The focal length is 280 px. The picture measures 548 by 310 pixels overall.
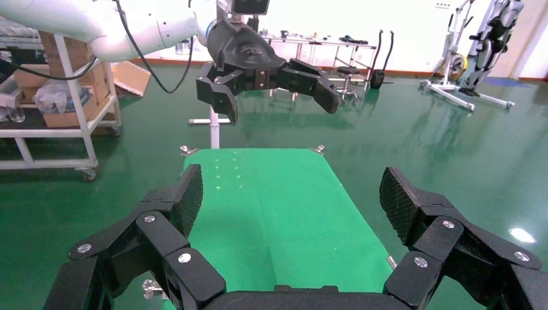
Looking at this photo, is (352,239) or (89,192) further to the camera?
(89,192)

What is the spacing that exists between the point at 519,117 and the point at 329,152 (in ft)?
9.31

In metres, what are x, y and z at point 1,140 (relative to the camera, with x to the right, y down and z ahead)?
(-2.138, -0.138, 2.179)

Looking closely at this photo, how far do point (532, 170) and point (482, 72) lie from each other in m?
1.88

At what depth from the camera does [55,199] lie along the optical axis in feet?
5.69

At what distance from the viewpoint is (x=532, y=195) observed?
7.291ft

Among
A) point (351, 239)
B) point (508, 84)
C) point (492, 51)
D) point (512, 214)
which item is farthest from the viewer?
point (508, 84)

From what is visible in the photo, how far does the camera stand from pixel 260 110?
338.8 centimetres

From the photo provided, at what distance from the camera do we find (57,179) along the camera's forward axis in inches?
74.34

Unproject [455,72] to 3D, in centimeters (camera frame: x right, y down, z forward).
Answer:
(277.7, -132.0, 431.0)

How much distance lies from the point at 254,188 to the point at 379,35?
4121 millimetres

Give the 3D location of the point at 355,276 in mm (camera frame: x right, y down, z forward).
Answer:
(207, 307, 726)

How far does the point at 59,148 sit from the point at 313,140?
2.13 meters

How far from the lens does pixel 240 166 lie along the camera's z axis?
1.12 meters

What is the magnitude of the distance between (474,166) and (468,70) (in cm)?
214.1

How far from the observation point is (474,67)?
3.84 meters

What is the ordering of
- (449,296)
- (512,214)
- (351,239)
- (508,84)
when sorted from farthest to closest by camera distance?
(508,84)
(512,214)
(449,296)
(351,239)

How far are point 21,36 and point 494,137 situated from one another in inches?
178.87

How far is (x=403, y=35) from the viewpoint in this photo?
441.5 cm

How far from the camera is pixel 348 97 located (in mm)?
3907

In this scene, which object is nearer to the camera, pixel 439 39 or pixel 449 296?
pixel 449 296

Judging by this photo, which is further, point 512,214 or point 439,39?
point 439,39

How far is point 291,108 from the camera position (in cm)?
350.4
